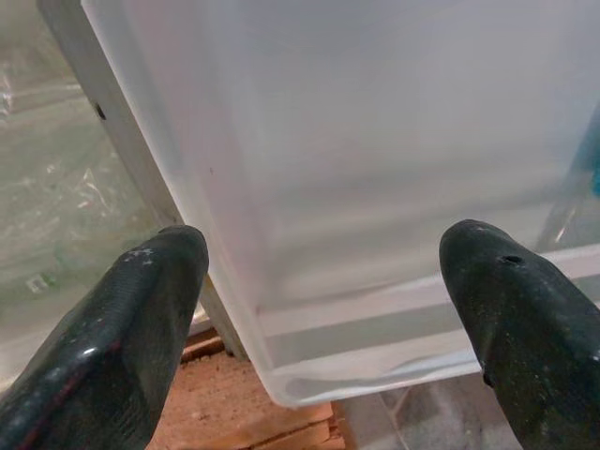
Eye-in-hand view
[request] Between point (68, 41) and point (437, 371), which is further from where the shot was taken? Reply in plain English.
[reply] As for point (437, 371) and point (68, 41), the farther away is point (437, 371).
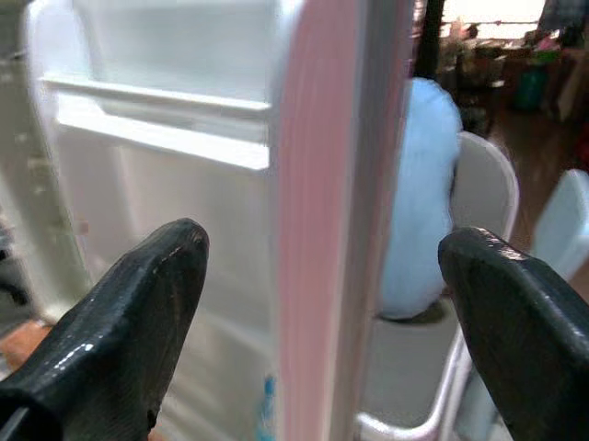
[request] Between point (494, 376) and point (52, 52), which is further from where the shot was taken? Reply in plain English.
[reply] As for point (52, 52) and point (494, 376), the farther away is point (52, 52).
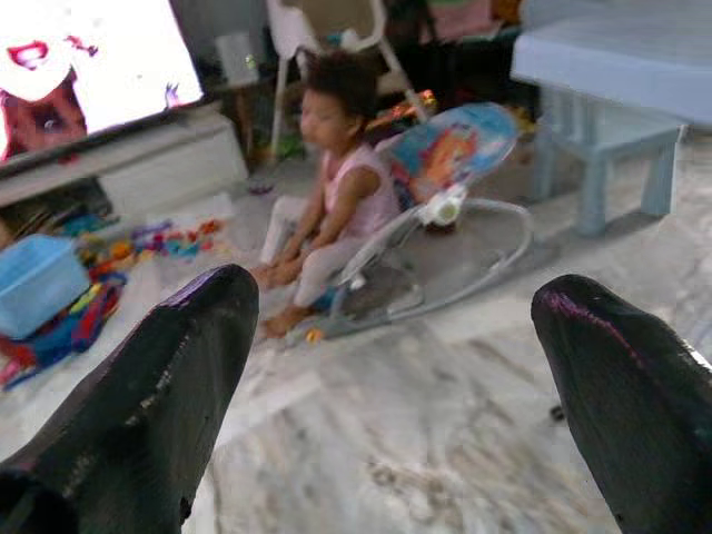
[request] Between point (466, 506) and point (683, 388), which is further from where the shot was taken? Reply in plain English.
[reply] As for point (683, 388) and point (466, 506), the farther away is point (466, 506).
